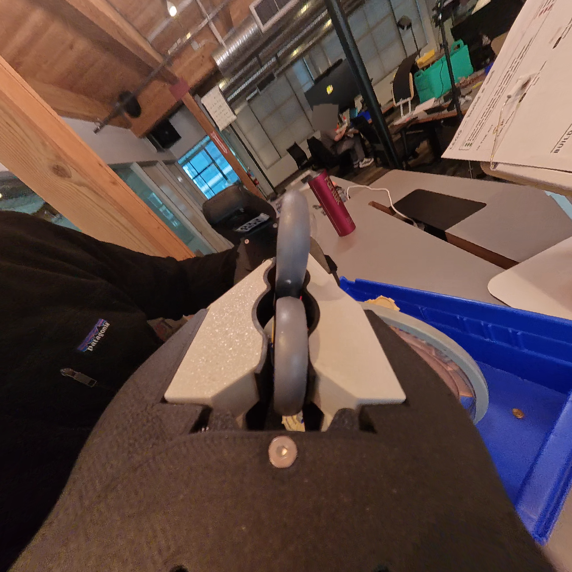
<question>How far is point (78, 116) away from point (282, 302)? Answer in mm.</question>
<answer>Looks like 4985mm.</answer>
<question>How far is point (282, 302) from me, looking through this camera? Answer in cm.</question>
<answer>Approximately 9.2cm.</answer>
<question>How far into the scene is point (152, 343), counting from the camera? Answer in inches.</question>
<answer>About 14.0in from the camera.</answer>
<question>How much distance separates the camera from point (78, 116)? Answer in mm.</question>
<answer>It's about 3367mm away.</answer>
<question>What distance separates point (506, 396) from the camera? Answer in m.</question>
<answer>I'd say 0.254m.</answer>
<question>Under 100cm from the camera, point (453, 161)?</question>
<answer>no</answer>
